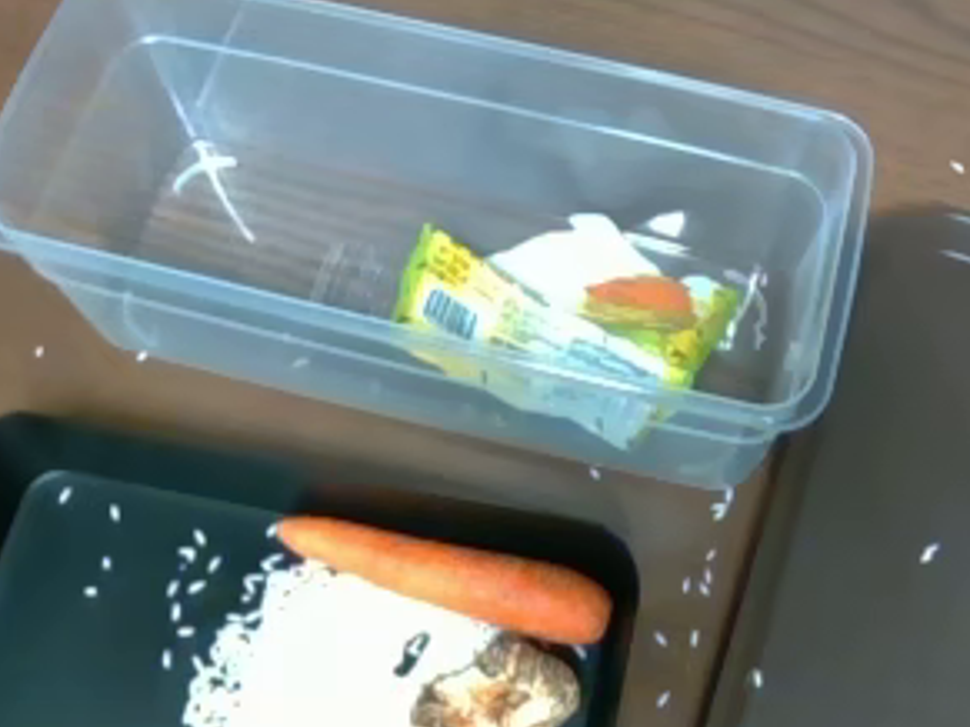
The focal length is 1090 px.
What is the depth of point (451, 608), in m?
0.420
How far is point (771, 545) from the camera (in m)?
0.445
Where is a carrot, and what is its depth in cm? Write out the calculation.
Location: (508, 591)
Edge pixels: (279, 535), (609, 617)
Apparent size = √((609 - 279)² + (617 - 535)²) = 340 px
Real size ≈ 13.5 cm
Depth = focal length · real size / apparent size = 1090 · 13.5 / 340 = 43.3 cm
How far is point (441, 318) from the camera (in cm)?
44.5
